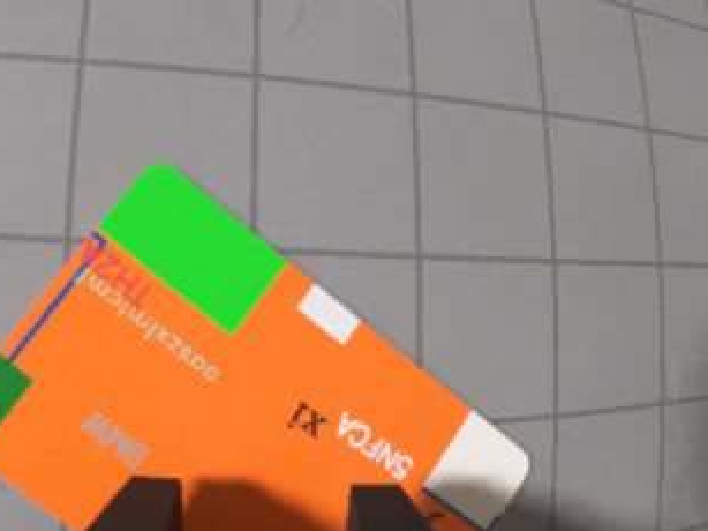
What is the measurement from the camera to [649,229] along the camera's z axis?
5.82 inches

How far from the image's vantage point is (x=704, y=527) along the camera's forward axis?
0.15m

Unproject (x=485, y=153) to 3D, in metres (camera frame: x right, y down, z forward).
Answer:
(0.025, -0.020, 0.134)

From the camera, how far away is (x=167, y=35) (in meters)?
0.11

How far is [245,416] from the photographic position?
0.367ft

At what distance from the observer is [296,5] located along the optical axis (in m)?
0.12

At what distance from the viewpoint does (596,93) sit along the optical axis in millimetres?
146

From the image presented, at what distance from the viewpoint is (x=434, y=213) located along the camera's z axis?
0.13 metres

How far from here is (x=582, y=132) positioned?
0.14 m
